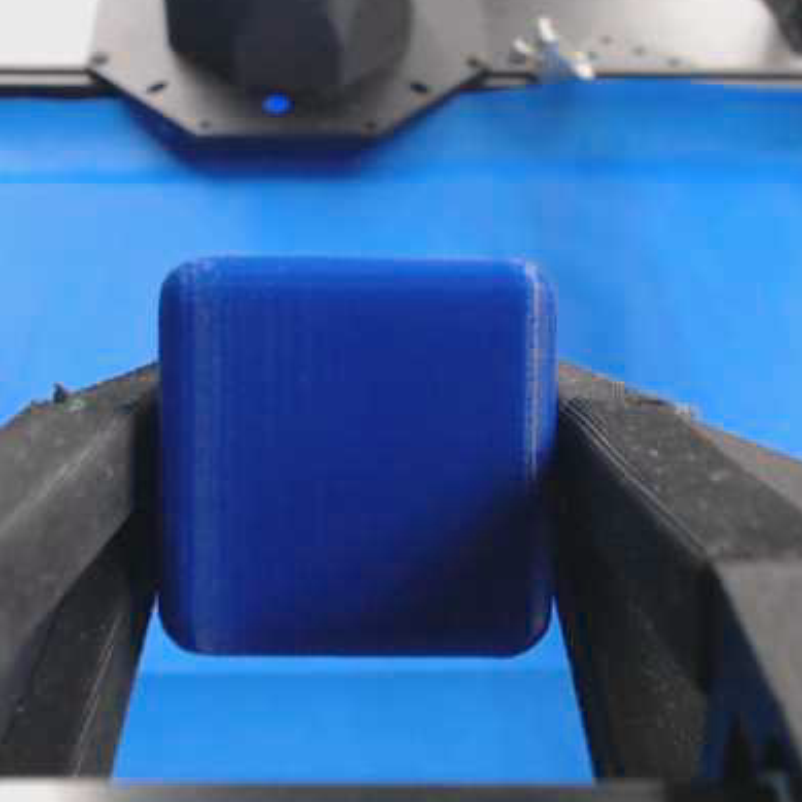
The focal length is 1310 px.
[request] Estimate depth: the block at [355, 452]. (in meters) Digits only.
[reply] 0.113
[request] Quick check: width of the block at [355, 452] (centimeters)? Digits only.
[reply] 3.5
